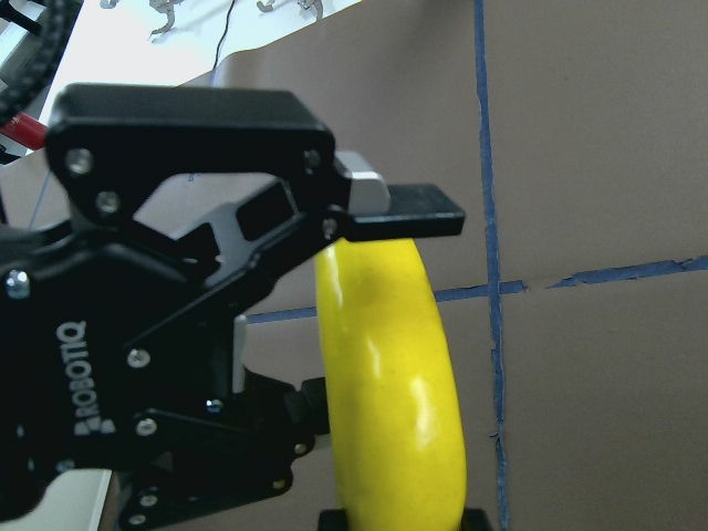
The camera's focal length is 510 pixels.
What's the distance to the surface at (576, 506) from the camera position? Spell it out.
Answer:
Thirty-two centimetres.
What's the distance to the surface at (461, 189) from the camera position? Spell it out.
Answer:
Forty-six centimetres.
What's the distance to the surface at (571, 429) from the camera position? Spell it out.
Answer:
Thirty-four centimetres.
